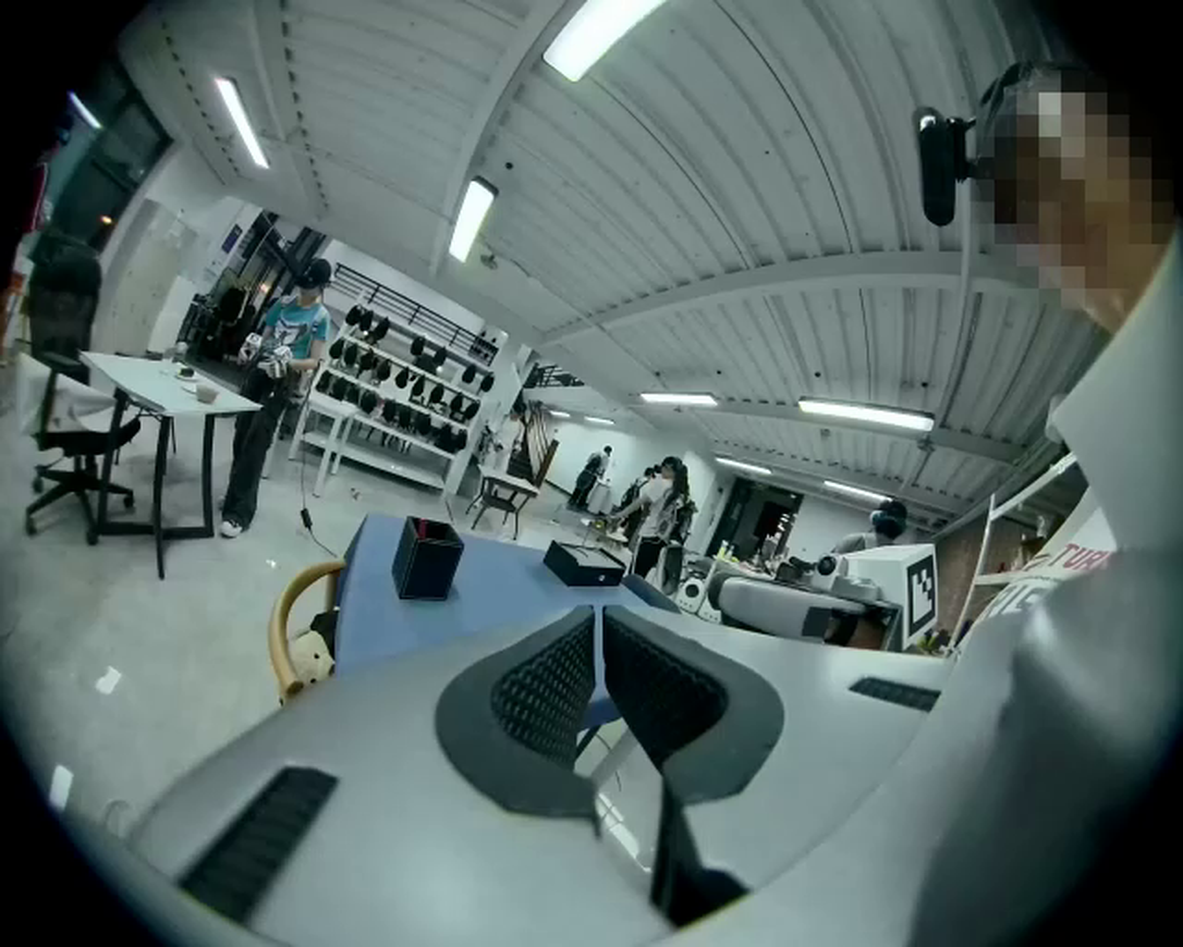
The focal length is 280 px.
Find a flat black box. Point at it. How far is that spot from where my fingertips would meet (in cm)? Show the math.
Where the fingertips would meet: at (611, 600), depth ≈ 11.0 cm
Flat black box: at (583, 565), depth ≈ 76.1 cm
Ahead = object depth - fingertip depth = 76.1 - 11.0 = 65.1 cm
Right of the fingertips ≈ -3.5 cm
Down from the fingertips ≈ 20.9 cm
Total distance = sqrt(ahead^2 + right^2 + down^2) = sqrt(65.1^2 + (-3.5)^2 + 20.9^2) = 68.5 cm
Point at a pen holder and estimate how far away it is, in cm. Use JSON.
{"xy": [427, 557], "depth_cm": 40.3}
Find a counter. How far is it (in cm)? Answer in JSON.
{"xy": [483, 603], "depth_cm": 50.0}
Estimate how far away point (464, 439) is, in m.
3.30
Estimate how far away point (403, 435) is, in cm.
293.8
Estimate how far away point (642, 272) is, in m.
2.12
